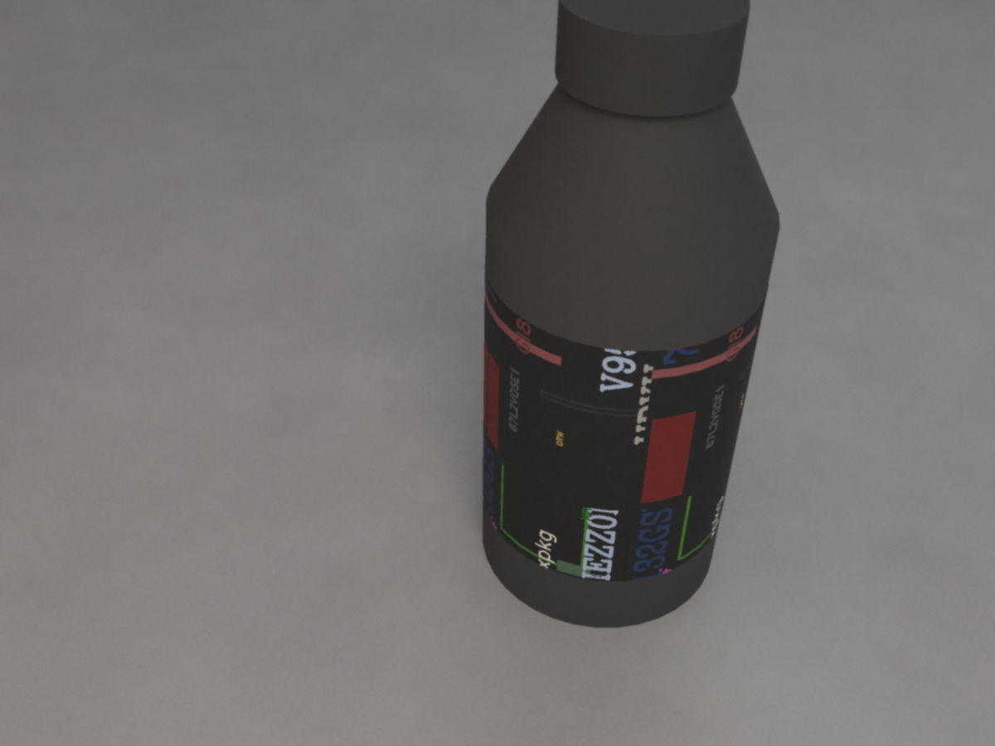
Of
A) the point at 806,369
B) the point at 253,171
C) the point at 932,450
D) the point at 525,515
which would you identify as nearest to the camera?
the point at 525,515

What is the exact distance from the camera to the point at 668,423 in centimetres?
20.1

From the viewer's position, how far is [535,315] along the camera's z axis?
0.632 ft

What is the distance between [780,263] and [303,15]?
25.3 centimetres

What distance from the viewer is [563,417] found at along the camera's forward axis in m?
0.202

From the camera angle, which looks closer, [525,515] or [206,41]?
[525,515]

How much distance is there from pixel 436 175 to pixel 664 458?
200mm

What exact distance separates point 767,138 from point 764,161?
0.69 inches

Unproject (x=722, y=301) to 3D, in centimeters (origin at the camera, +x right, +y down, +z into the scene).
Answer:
(3.7, -1.2, 18.7)

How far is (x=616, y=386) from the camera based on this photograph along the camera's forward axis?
194 mm

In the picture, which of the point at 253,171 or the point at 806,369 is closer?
the point at 806,369

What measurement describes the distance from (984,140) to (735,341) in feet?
0.859

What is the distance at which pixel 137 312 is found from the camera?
1.046ft

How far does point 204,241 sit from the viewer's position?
1.141 ft

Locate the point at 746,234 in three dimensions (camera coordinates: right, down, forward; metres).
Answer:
(0.041, -0.023, 0.186)

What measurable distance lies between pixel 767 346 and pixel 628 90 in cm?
15.4

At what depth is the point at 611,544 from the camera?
0.220m

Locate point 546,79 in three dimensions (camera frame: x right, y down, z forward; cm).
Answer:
(1.9, -11.5, 44.0)

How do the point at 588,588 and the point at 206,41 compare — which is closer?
the point at 588,588

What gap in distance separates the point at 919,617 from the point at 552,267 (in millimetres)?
120

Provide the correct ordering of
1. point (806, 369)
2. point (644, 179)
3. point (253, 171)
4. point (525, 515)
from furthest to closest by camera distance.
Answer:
point (253, 171)
point (806, 369)
point (525, 515)
point (644, 179)

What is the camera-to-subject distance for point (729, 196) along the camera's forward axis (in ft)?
0.600

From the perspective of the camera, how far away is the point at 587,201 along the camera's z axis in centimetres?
18.1
